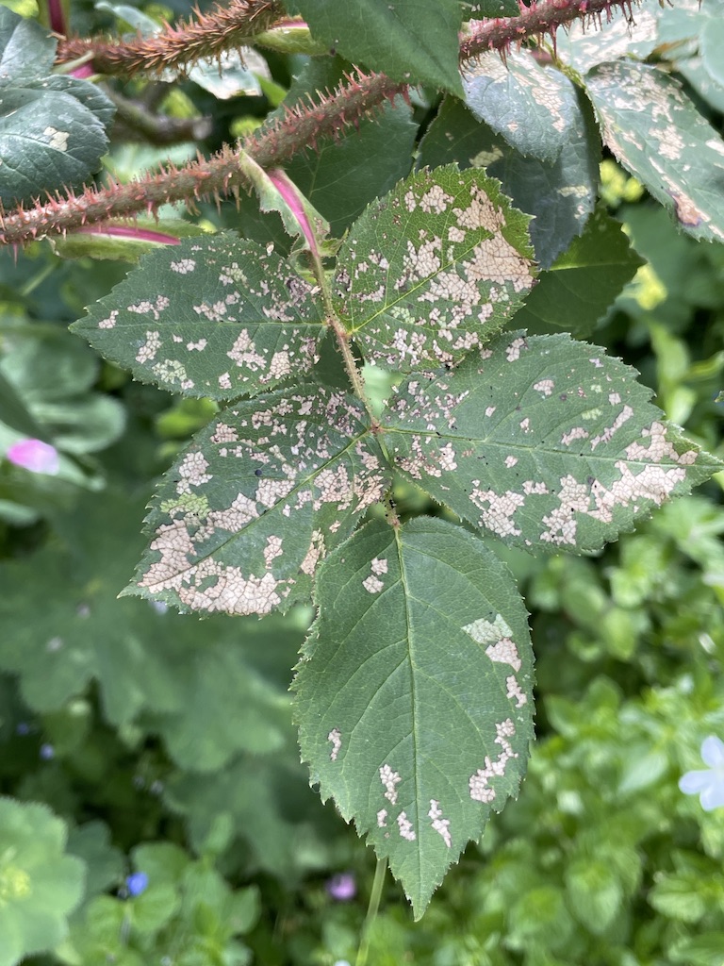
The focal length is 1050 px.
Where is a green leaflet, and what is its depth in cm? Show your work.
Location: (416, 691)
Edge pixels: (413, 521), (419, 915)
Size in the image = sqrt((419 - 413)^2 + (915 - 521)^2) = 394 px
Real size: about 5.8 cm
Distance from the camera = focal length * real size / size in the image = 1050 * 5.8 / 394 = 15.5 cm
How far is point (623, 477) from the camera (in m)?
0.155
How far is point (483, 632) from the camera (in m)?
0.158
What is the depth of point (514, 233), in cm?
15.5
